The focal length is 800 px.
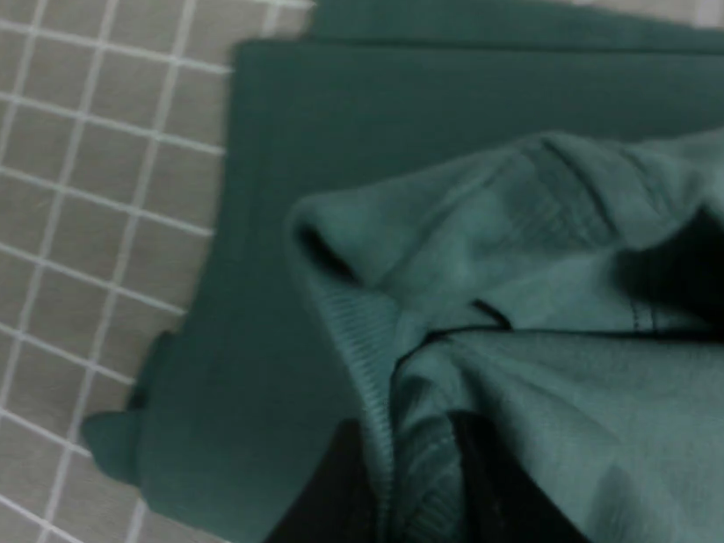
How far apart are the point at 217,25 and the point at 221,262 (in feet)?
0.41

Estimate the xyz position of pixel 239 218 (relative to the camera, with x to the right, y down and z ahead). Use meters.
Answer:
(-0.056, -0.025, 0.370)

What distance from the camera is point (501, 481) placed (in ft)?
0.31

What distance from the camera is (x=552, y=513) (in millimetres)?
87

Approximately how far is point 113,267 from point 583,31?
0.25m

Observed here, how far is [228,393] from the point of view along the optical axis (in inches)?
13.84

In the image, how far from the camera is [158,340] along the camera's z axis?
38.1 cm

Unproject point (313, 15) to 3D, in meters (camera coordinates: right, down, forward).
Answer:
(-0.023, -0.120, 0.376)

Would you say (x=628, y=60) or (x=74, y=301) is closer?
(x=628, y=60)

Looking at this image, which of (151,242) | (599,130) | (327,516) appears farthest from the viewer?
(151,242)

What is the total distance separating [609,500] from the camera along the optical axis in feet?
0.51

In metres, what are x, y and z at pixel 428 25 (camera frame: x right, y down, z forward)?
(0.028, -0.105, 0.342)

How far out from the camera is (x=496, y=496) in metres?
0.09

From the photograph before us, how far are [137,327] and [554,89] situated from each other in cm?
22.6

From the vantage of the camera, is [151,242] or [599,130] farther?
[151,242]

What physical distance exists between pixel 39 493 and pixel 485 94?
289mm

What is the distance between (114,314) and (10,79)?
6.55 inches

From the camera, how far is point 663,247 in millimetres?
174

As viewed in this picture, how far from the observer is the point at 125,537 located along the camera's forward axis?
1.228 feet

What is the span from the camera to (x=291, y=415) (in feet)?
1.10

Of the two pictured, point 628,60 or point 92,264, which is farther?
point 92,264

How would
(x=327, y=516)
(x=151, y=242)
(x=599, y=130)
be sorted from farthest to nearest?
(x=151, y=242) > (x=599, y=130) > (x=327, y=516)
